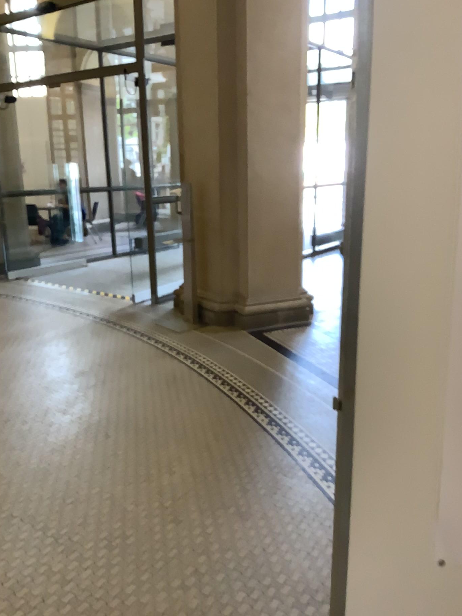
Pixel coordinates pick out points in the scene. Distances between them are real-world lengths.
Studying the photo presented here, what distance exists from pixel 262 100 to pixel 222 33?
653 millimetres

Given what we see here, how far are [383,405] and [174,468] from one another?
1901 mm

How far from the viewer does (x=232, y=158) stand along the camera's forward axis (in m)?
4.82

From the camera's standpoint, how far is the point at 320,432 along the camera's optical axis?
10.3 ft

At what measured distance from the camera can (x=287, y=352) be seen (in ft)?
14.6

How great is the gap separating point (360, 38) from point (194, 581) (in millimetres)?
1886

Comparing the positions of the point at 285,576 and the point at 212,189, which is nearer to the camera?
the point at 285,576

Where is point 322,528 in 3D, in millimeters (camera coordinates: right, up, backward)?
(389, -934, -2300)

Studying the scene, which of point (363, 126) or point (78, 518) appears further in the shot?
point (78, 518)

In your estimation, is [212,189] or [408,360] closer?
[408,360]

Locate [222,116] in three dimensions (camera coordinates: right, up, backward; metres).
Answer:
(-0.08, 1.68, -4.74)

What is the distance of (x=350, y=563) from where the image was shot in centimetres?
116

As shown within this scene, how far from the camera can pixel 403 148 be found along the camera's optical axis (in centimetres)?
96

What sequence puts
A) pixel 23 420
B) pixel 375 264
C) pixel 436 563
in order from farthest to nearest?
pixel 23 420, pixel 436 563, pixel 375 264

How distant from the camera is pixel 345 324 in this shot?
102 centimetres

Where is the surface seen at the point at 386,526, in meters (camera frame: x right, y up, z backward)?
(0.33, -0.47, -1.16)

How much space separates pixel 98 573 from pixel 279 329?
10.3 ft

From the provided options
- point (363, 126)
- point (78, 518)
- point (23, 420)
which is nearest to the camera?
point (363, 126)

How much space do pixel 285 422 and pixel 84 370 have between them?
169 centimetres

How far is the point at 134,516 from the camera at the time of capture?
94.9 inches

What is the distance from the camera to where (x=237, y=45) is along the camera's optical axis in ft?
15.0

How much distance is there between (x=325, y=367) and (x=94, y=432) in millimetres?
1794

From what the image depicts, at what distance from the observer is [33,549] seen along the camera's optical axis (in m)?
2.22
